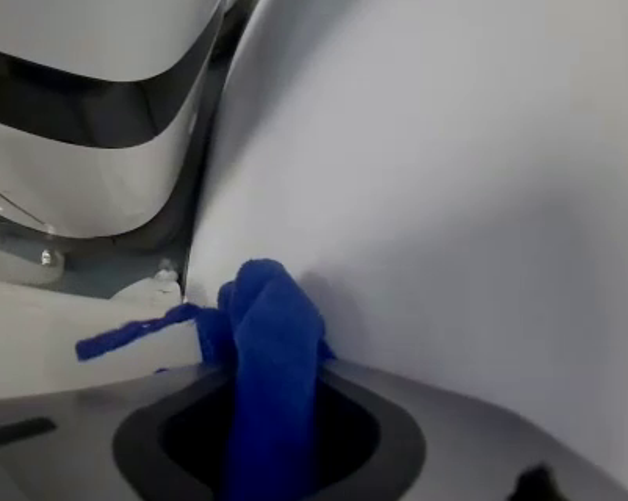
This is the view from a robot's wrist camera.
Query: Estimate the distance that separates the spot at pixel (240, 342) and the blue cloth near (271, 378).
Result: 18 mm
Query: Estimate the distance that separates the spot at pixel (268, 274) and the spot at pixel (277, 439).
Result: 66 mm
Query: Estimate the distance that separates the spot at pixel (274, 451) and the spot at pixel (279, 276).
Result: 69 mm
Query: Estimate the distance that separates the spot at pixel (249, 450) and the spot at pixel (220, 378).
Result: 28 mm
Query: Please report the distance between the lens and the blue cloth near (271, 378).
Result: 80 mm
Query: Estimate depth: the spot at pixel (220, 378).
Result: 78 mm
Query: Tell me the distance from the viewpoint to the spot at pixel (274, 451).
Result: 67 mm
